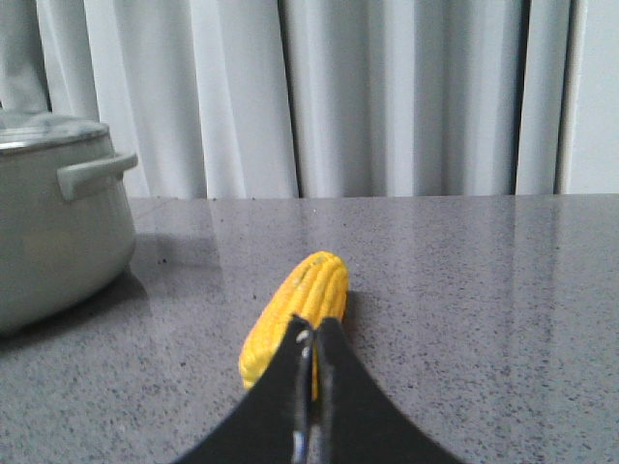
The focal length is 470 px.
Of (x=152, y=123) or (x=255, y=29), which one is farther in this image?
(x=152, y=123)

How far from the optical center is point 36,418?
0.905 feet

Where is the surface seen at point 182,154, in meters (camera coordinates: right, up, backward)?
(-0.210, 0.109, -0.761)

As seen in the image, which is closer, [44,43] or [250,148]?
[250,148]

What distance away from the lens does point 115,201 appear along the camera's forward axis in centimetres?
41.6

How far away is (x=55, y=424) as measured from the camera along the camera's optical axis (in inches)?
10.60

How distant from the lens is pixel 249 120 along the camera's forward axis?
699mm

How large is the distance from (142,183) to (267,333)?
1.996ft

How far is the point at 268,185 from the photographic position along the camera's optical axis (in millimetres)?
727

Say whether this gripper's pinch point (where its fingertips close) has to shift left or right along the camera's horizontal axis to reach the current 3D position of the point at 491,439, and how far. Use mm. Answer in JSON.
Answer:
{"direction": "right", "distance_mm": 87}

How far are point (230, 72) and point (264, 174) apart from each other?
154 mm

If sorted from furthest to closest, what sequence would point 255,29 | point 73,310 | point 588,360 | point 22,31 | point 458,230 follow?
1. point 22,31
2. point 255,29
3. point 458,230
4. point 73,310
5. point 588,360

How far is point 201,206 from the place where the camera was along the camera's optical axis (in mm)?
703

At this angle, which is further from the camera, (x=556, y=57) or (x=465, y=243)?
(x=556, y=57)

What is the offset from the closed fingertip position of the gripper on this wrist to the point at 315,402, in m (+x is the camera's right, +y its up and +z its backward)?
(0.000, -0.013, 0.000)

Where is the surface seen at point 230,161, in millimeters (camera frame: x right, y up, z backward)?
(-128, 93, -734)

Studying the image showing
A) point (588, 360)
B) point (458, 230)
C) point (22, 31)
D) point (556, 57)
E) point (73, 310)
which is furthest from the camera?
point (22, 31)

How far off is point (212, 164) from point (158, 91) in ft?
0.450

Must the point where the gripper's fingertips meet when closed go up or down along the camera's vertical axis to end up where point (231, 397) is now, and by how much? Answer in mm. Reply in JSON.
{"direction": "down", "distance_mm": 72}

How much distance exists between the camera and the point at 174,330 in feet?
1.182

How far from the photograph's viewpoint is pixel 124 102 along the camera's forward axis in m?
0.739

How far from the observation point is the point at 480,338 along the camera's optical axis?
0.320m

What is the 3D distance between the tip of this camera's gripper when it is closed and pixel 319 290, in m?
0.186

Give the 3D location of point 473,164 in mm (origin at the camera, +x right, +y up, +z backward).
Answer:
(226, 81, -672)

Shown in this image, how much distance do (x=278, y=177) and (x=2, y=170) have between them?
0.426 m

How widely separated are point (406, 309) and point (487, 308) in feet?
0.195

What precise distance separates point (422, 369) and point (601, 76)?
49.6cm
